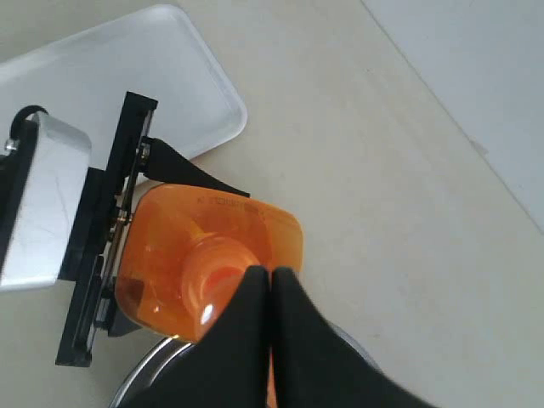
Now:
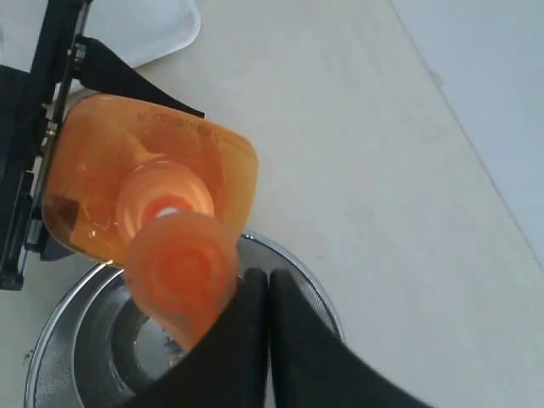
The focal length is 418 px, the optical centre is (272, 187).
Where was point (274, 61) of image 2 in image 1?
[316, 143]
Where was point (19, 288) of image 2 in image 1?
[88, 365]
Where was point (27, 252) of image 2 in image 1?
[96, 329]
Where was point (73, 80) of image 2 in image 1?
[139, 173]
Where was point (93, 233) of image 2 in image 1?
[157, 308]
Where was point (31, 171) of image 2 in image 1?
[102, 254]
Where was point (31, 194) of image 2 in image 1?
[101, 275]
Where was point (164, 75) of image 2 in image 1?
[217, 163]
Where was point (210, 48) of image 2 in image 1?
[257, 136]
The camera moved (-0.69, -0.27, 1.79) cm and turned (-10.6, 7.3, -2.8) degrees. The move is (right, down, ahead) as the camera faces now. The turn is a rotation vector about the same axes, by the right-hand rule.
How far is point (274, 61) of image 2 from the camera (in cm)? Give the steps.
In image 1: (316, 143)
Lens distortion: small
With the camera's turn undone = (316, 143) rotated by (10.6, -7.3, 2.8) degrees = (267, 64)
Shift in x = 267 - 274 = -7 px, too small to triangulate
Estimated depth: about 40.8 cm
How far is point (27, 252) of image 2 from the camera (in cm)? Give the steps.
In image 1: (96, 329)
Lens distortion: small
With the camera's turn undone = (96, 329) rotated by (10.6, -7.3, 2.8) degrees = (34, 243)
Shift in y = 243 - 252 = -9 px, too small to triangulate
Estimated depth: about 24.1 cm
